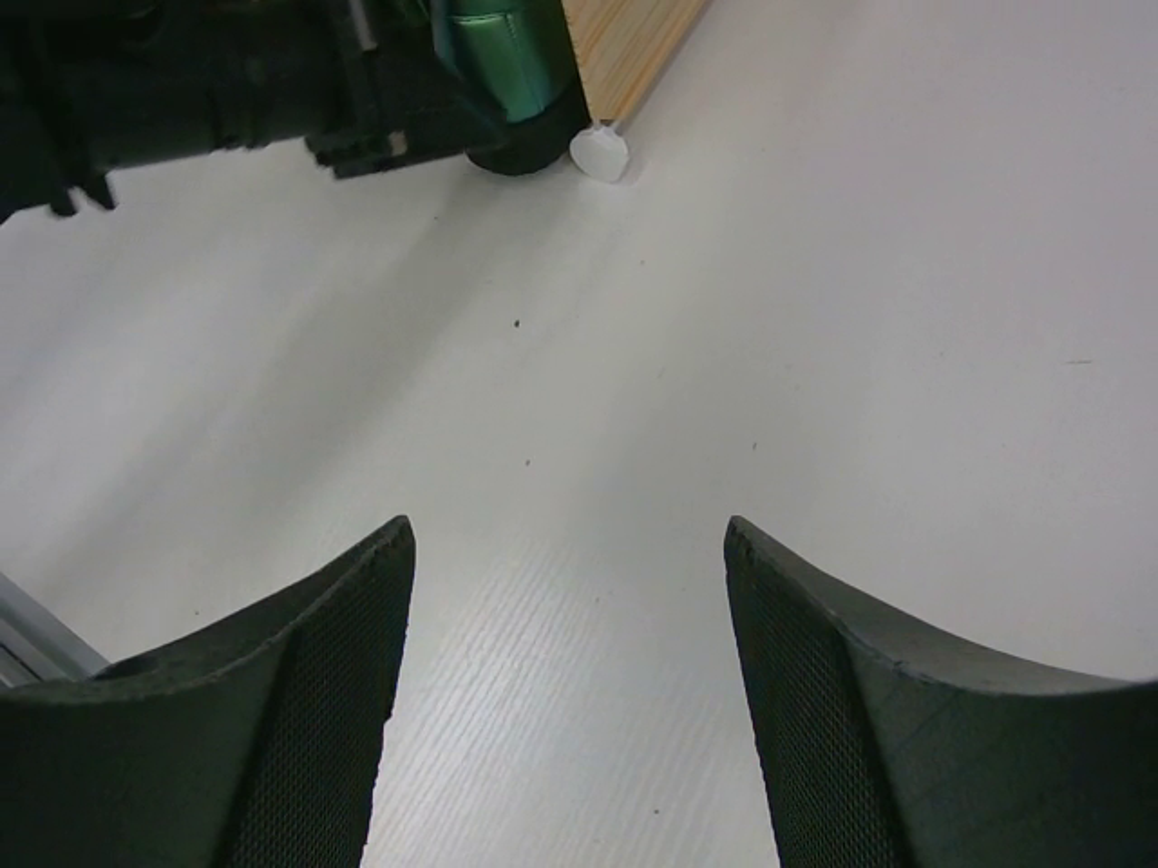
In this image, is the white round corner connector narrower than 15 millimetres? True or false? False
What's the distance to the white round corner connector from the camera position (millimeters)? No need to be exact. Number only. 425
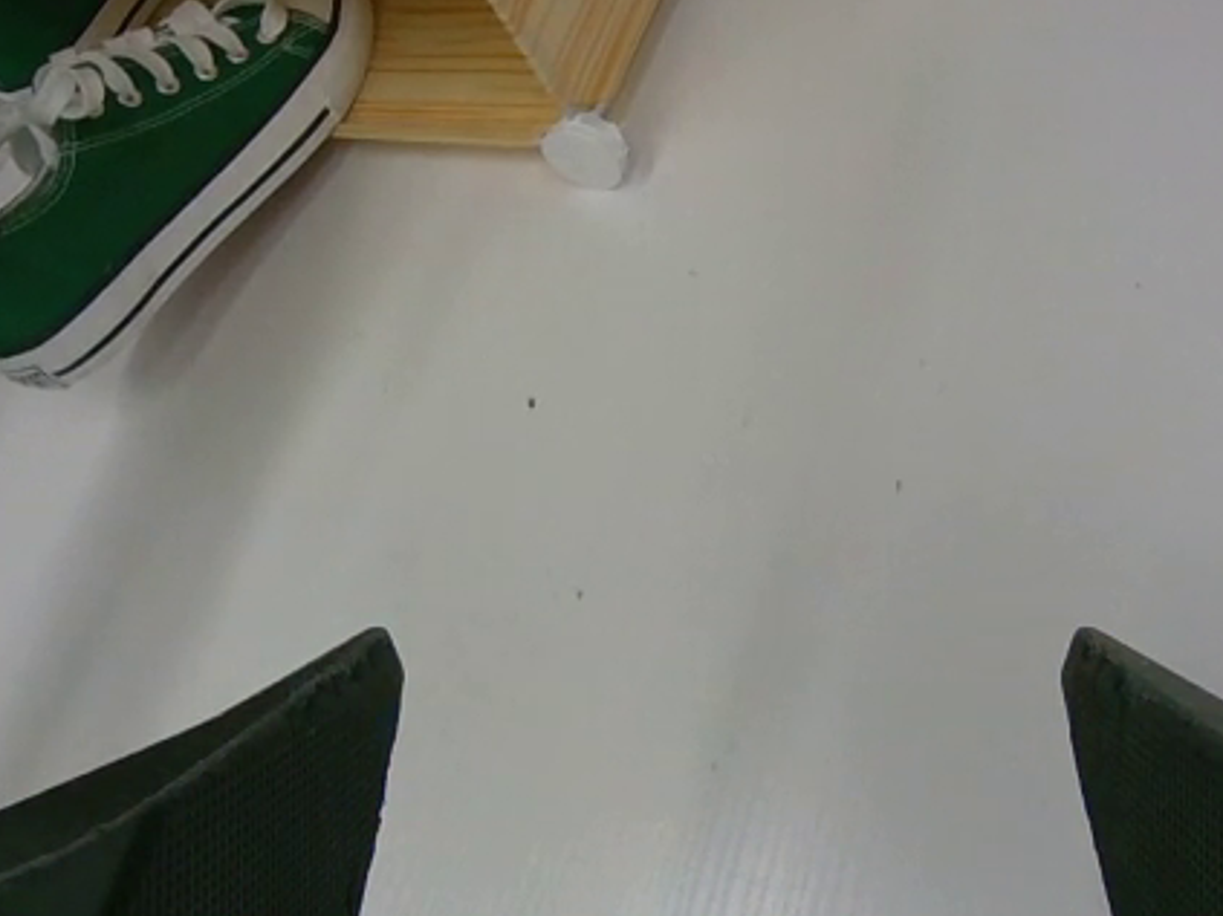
What's the distance to the green sneaker at (157, 134) from the camera position (millimeters)? No need to be exact. Number only. 488
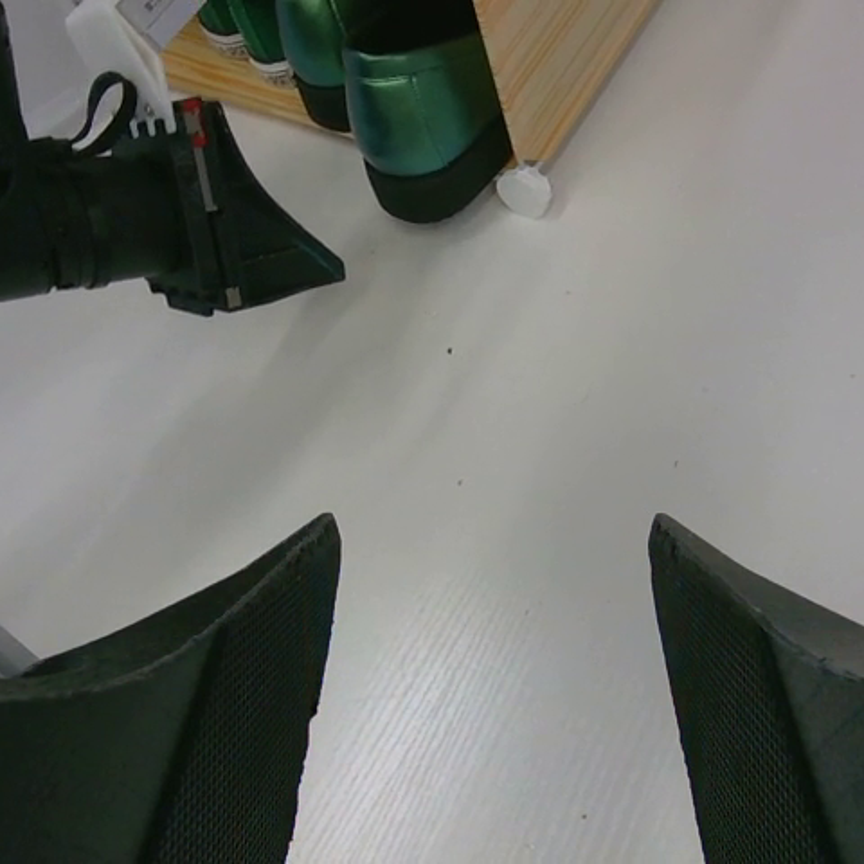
What's the distance to the green sneaker at (425, 116) from the camera position (millimeters)? No need to be exact. Number only. 407
